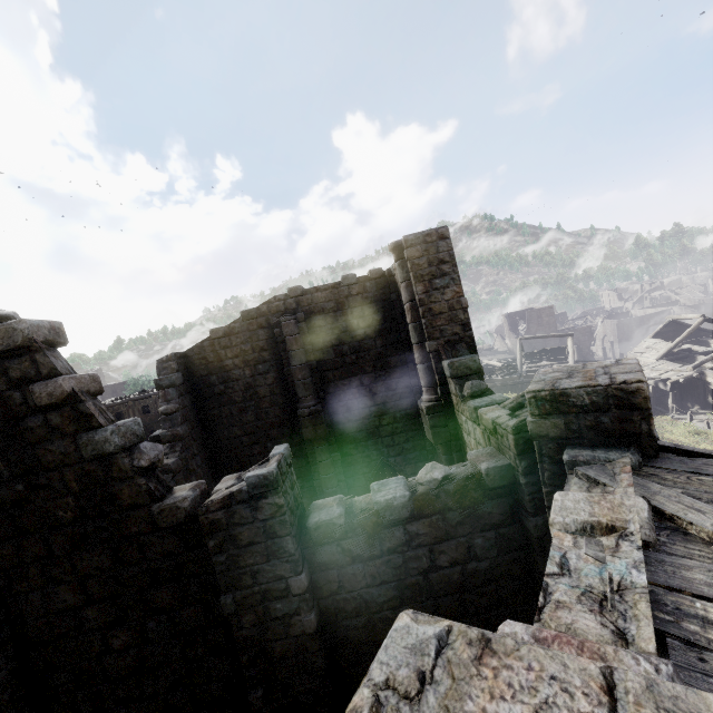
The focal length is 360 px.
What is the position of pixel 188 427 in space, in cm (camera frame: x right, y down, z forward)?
(-654, 276, 1390)

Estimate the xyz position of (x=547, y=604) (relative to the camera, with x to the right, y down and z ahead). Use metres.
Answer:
(1.32, 1.71, 2.46)

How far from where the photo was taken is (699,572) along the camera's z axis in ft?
8.44

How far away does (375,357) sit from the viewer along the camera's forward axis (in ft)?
49.8

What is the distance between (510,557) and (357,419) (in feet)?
31.9

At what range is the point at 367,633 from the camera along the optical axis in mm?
6109

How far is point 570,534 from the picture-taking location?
3.17 metres

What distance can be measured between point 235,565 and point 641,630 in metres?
5.23

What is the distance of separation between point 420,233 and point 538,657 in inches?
382

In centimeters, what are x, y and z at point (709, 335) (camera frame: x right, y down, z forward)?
(3561, -208, 3600)

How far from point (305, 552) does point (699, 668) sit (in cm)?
510

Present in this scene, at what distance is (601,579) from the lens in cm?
261

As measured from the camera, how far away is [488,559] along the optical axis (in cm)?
600

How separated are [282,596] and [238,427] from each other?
10.4 m

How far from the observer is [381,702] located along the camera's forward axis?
4.61 feet

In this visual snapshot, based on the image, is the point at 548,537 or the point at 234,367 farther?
the point at 234,367

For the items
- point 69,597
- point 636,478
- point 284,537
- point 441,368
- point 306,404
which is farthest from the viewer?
point 306,404

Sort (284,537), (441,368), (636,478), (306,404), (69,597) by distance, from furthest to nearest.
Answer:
(306,404) → (441,368) → (69,597) → (284,537) → (636,478)

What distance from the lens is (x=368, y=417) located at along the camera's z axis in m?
15.3

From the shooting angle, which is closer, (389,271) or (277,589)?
(277,589)

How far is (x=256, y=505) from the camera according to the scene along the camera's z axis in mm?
5496

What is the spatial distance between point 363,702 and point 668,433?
31.5 m

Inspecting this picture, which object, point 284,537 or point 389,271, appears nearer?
point 284,537
